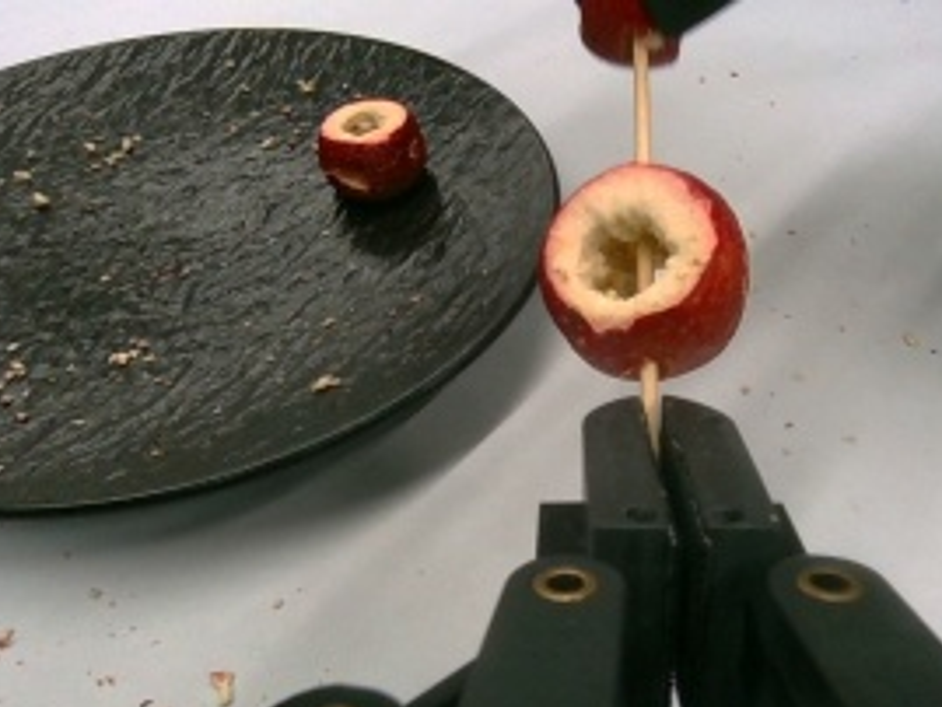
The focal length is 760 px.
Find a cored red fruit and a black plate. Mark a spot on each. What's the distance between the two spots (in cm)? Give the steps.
Cored red fruit: at (670, 323), depth ≈ 9.5 cm
Black plate: at (85, 344), depth ≈ 18.8 cm
Gap across the image ≈ 13.4 cm
Depth gap = 18.8 − 9.5 = 9.3 cm
Straight-line distance = √(gap across the image² + depth gap²) = √(13.4² + 9.3²) = 16.3 cm
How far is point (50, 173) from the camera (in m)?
0.232
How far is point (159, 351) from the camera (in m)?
0.188
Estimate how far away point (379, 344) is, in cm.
18.5
